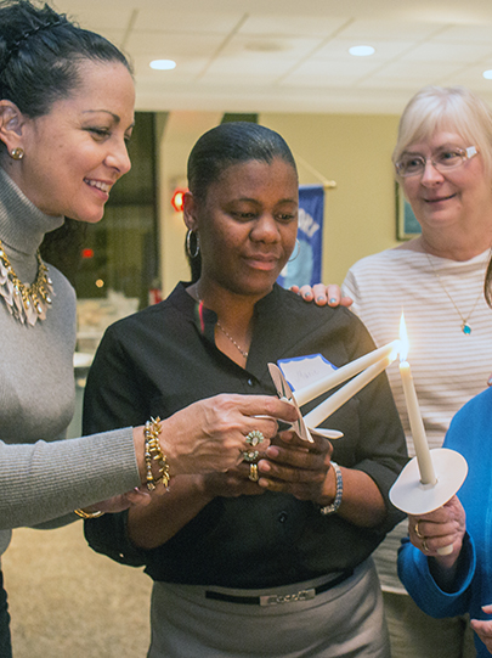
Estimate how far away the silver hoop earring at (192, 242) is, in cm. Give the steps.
Edges: (192, 230), (192, 258)
Physical size ≈ 6.2 cm
Size in pixels = 258 - 230 = 28 px
Focal length ≈ 760 px
Depth = focal length × physical size / size in pixels = 760 × 6.2 / 28 = 168.3 cm
